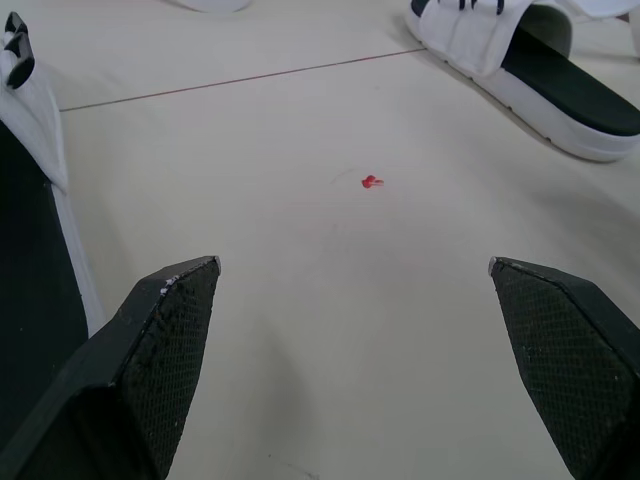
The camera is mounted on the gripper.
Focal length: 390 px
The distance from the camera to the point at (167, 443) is 6.8 centimetres.
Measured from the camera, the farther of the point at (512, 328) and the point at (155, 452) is the point at (512, 328).
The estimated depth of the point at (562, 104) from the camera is 27.9 centimetres.
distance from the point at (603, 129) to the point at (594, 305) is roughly 26.8 centimetres
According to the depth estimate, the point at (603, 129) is 27.1 centimetres from the camera.
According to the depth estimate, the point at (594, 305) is 6.8 centimetres from the camera.
